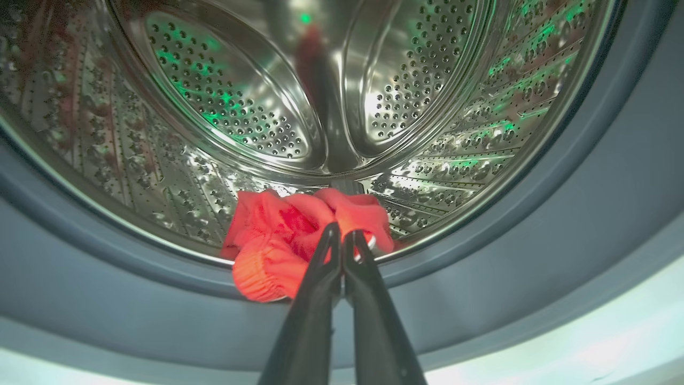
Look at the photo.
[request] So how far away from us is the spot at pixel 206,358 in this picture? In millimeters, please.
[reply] 163
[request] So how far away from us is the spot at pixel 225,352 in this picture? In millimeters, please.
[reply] 168
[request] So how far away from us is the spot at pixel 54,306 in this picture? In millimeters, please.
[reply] 130
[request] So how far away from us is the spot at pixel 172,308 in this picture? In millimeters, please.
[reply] 181
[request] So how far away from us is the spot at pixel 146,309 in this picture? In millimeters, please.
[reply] 170
